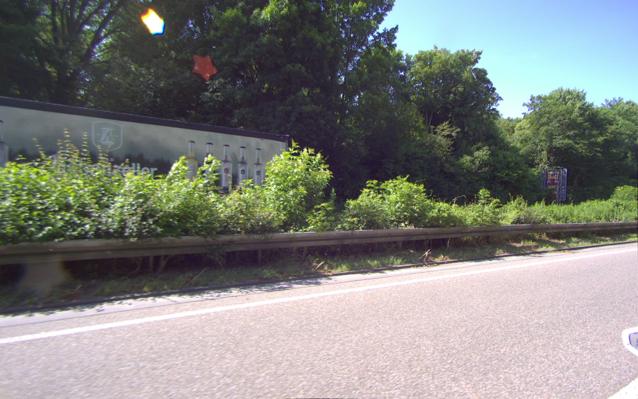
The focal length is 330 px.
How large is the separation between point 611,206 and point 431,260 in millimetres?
15948

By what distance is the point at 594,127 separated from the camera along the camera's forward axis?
167ft

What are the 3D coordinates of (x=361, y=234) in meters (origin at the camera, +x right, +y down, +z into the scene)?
(0.94, 0.75, 7.81)

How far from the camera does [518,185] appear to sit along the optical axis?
43581mm

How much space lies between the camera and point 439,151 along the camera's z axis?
113ft

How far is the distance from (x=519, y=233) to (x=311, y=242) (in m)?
8.87

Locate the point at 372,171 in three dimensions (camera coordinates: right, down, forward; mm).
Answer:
(4910, -2860, 31781)

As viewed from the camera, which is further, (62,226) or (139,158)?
(139,158)

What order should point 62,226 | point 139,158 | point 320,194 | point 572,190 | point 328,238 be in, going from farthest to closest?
point 572,190 > point 139,158 > point 320,194 > point 328,238 > point 62,226

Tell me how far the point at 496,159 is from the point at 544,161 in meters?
18.4

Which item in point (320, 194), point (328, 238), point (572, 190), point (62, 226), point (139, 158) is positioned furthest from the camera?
point (572, 190)

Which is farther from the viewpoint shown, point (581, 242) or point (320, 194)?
point (581, 242)

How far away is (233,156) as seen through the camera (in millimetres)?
13535

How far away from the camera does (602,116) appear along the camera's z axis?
166 ft

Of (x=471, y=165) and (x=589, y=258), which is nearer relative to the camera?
(x=589, y=258)

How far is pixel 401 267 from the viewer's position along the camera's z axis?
7.39 meters

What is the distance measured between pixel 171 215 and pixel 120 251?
985 millimetres

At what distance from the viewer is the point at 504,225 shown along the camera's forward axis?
36.1 feet

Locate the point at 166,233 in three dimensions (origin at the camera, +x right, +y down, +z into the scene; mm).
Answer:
(-2694, 525, 5693)

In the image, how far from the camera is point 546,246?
1112 centimetres

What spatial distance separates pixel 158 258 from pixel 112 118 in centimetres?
815

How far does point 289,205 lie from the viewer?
7.42 metres

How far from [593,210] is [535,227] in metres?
6.02
